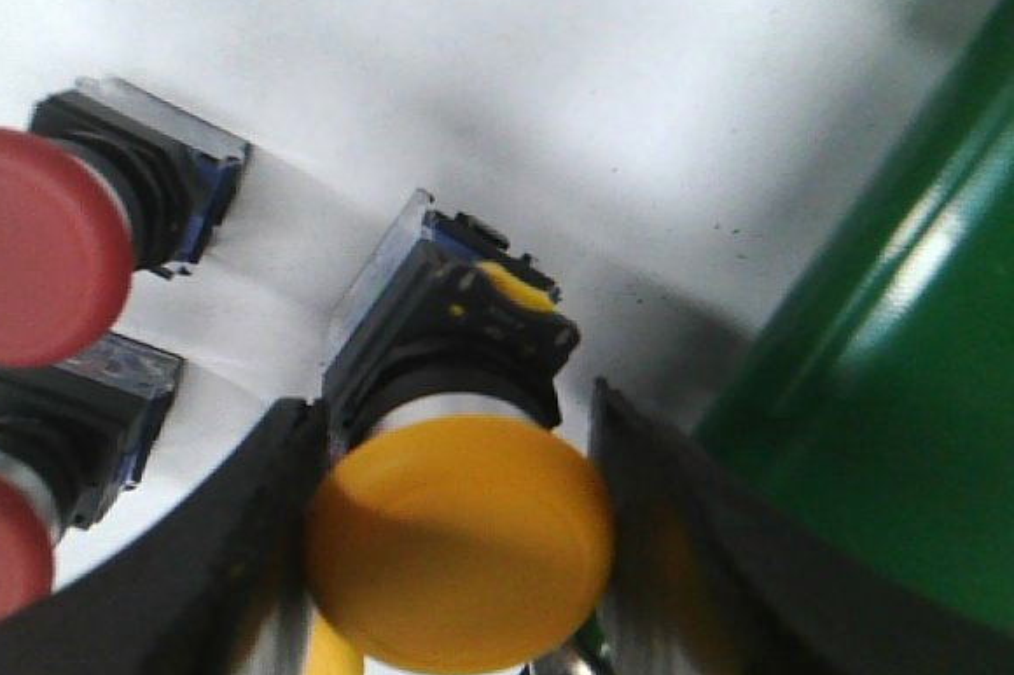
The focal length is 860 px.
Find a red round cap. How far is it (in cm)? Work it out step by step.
Position in the image: (13, 238)
Edges: (14, 132), (14, 364)
Apparent size = 364 - 132 = 232 px
True size ≈ 3.7 cm
Depth = focal length * true size / apparent size = 860 * 3.7 / 232 = 13.7 cm
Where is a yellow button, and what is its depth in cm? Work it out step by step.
Position in the image: (460, 534)
Edges: (306, 544), (611, 544)
Apparent size = 611 - 306 = 305 px
True size ≈ 3.7 cm
Depth = focal length * true size / apparent size = 860 * 3.7 / 305 = 10.4 cm
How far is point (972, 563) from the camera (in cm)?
15.2
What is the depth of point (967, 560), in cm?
15.2
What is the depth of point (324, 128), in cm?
20.0
